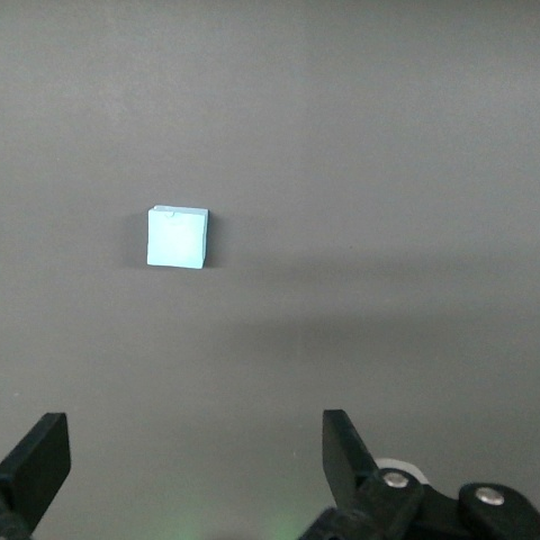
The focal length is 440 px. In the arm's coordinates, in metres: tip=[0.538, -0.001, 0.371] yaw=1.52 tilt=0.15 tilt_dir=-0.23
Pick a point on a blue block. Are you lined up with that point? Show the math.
Blue block: at (178, 230)
Going straight down, the gripper lands at: (224, 254)
Gap right in the image ~ -0.047 m
Gap up in the image ~ 0.038 m
Image right, in the arm's axes = (cos(yaw), sin(yaw)) = (cos(1.52), sin(1.52)) = (0.051, 0.999)
Image up, in the arm's axes = (-sin(yaw), cos(yaw)) = (-0.999, 0.051)
Move = gap right * image right + gap up * image up = -0.047 * (0.051, 0.999) + 0.038 * (-0.999, 0.051) = (-0.040, -0.045) m
New position = tip + move = (0.538, -0.001) + (-0.040, -0.045) = (0.498, -0.046) m
Distance to move = sqrt((-0.040)**2 + (-0.045)**2) = 0.060 m
Lined up (within 0.02 m)? 0.060 >= 0.02, so no
